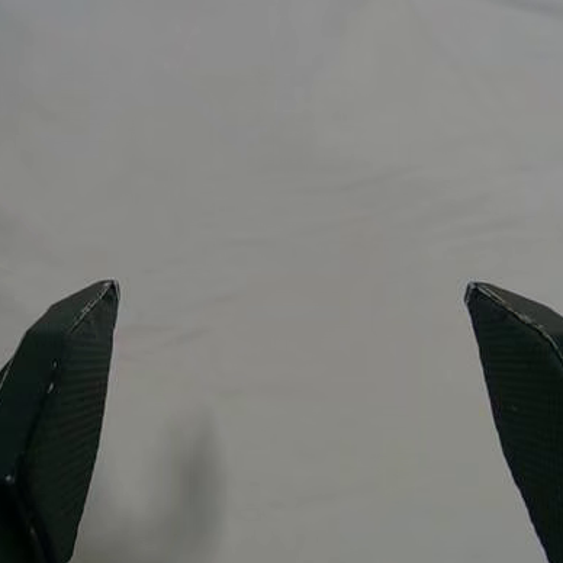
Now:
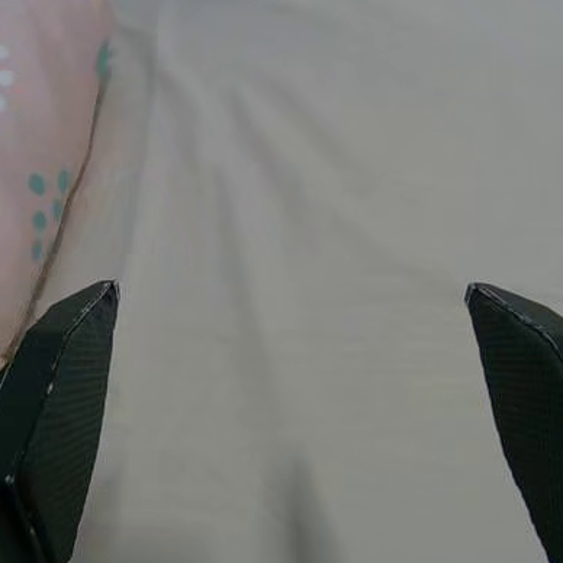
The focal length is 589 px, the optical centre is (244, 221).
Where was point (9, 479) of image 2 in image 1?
on the gripper
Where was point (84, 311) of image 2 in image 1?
on the gripper
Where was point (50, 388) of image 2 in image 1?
on the gripper
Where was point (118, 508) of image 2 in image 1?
out of view
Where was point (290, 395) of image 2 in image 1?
out of view
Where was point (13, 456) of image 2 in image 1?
on the gripper
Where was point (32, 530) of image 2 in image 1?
on the gripper
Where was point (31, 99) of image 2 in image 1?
out of view
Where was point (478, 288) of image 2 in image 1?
on the gripper
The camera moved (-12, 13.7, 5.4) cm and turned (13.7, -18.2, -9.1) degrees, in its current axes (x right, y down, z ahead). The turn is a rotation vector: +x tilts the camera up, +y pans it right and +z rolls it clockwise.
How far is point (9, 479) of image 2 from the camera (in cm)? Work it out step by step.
Same point in image 1: it moves with the camera, so can't triangulate
Depth ≈ 6.5 cm
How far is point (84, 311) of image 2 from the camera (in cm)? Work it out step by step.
Same point in image 1: it moves with the camera, so can't triangulate
Depth ≈ 9.3 cm
